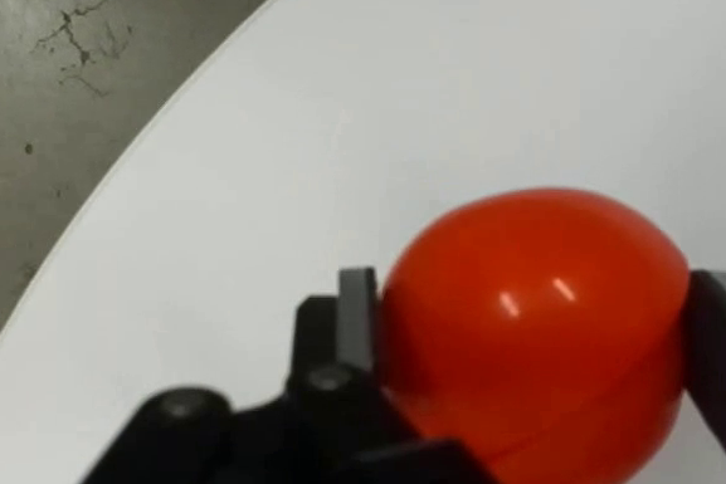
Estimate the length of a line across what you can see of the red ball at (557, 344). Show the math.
Real span ≈ 5.5 cm
Edges: (416, 238), (670, 429)
Span in the image = √((670 − 416)² + (429 − 238)²) = 318 px
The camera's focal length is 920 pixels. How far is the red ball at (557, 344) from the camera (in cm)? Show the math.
Distance = focal length × real span ÷ span in the image = 920 × 5.5 ÷ 318 = 15.9 cm
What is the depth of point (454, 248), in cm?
16.0
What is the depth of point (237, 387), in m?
0.27
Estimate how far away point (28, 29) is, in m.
1.19
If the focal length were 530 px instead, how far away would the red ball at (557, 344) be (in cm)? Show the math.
Distance = focal length × real span ÷ span in the image = 530 × 5.5 ÷ 318 = 9.2 cm
